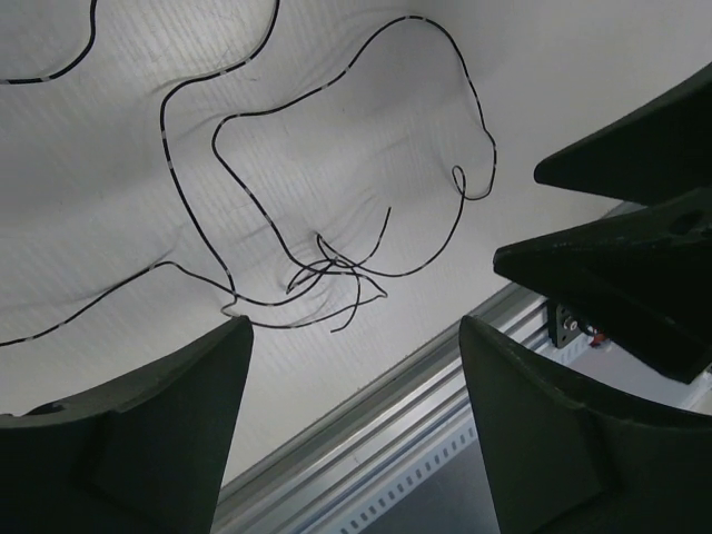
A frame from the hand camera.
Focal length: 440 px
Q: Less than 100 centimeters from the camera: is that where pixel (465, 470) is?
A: yes
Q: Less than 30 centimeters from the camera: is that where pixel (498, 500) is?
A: yes
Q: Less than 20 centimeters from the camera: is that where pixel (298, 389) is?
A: no
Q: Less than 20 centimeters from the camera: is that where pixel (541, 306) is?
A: no
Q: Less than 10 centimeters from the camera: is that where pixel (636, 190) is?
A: no
